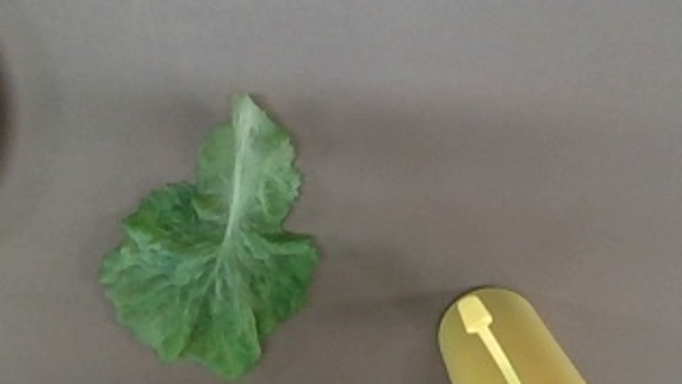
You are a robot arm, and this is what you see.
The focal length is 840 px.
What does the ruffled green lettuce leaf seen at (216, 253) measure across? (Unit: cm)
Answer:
14.0 cm
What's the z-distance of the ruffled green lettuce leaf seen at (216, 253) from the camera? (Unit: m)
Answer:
0.483 m
